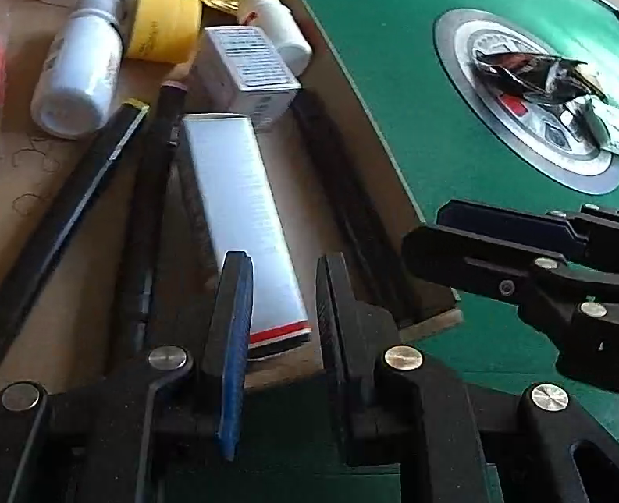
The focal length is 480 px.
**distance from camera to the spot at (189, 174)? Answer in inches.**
Roughly 7.3 inches.

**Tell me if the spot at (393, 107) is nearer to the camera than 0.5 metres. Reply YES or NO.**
YES.

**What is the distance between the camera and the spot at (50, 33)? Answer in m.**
Roughly 0.219 metres.

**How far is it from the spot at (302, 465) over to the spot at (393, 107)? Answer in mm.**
Roughly 233 millimetres.

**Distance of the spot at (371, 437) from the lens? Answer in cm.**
Roughly 7.7 centimetres.

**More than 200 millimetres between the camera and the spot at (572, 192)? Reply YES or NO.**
YES.

